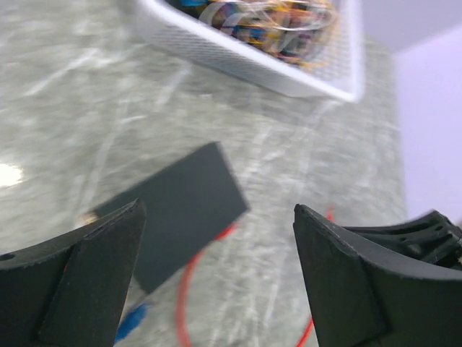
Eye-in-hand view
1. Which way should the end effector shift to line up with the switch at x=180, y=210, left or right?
That's left.
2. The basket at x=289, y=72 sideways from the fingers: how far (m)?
For the basket at x=289, y=72: 0.070 m right.
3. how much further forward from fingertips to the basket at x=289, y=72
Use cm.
21.1 cm from the fingertips.
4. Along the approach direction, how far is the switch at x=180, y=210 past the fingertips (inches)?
That'd be 3.3 in.
